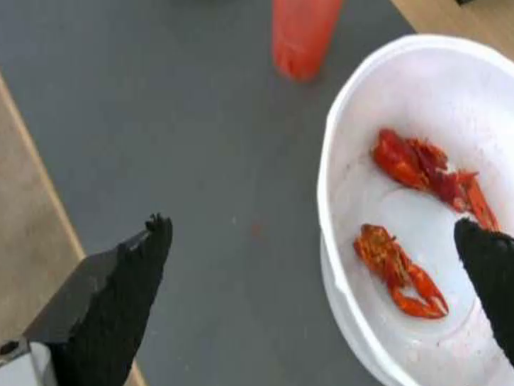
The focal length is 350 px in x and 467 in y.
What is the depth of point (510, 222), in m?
0.330
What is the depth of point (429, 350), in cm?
29.7
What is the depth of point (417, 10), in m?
0.431
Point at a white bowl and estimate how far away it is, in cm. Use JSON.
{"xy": [485, 103], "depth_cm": 31.0}
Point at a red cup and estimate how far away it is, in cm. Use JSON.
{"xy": [307, 18], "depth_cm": 30.4}
